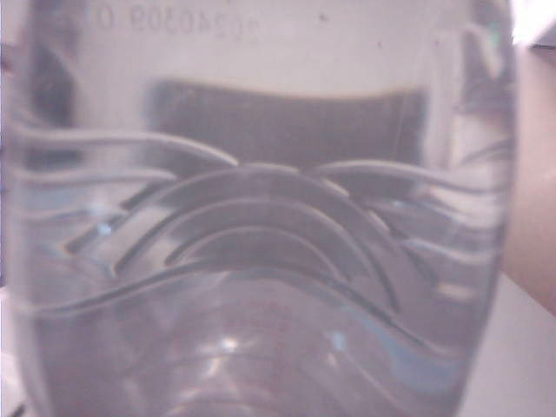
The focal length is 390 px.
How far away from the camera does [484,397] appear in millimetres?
298

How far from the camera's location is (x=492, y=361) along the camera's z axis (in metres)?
0.32

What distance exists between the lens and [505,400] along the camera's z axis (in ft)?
1.01

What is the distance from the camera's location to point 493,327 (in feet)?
1.14
